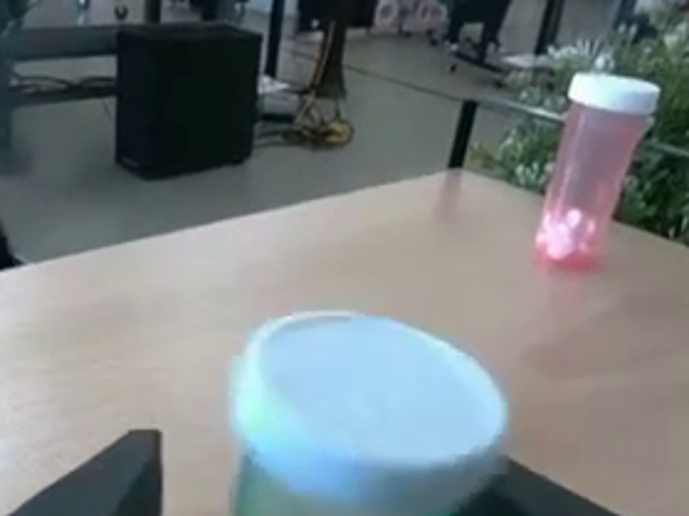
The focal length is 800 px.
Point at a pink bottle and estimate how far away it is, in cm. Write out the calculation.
Pixel: (613, 102)
Opposite edges: (555, 163), (622, 178)
Size in the image = √((622 − 555)² + (178 − 163)²) = 69 px
Actual size ≈ 2.2 cm
Distance from the camera = focal length × actual size ÷ size in the image = 800 × 2.2 ÷ 69 = 25.5 cm
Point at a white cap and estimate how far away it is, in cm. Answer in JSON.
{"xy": [416, 420], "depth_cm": 8.4}
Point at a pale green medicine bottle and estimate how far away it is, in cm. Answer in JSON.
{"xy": [371, 450], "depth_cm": 7.9}
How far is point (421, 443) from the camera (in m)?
0.081
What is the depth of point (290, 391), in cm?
8.5
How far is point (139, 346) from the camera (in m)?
0.199
